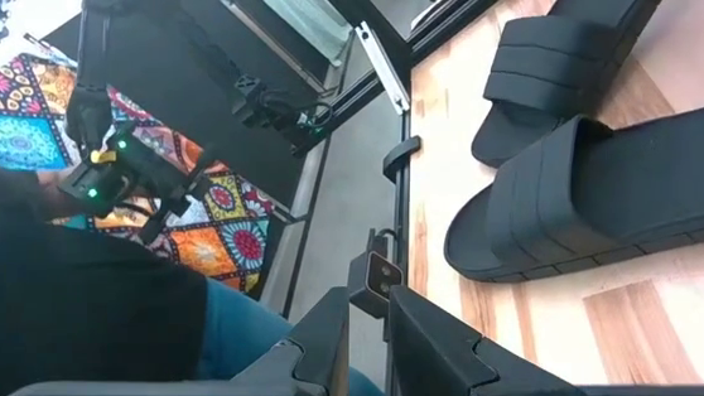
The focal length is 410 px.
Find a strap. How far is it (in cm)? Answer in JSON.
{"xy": [538, 231], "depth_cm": 25.1}
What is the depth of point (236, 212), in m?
2.42
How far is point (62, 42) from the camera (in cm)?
208.3
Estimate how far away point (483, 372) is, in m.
0.06
